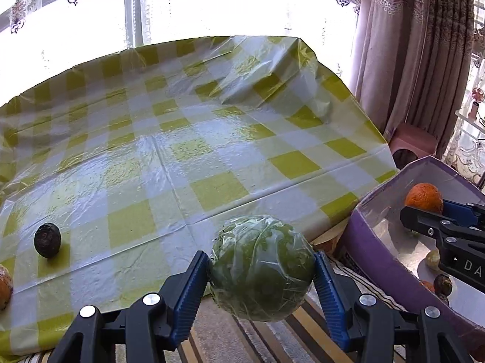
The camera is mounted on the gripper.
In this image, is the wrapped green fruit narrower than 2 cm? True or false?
false

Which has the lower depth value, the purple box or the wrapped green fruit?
Of the purple box and the wrapped green fruit, nearest the camera position is the wrapped green fruit.

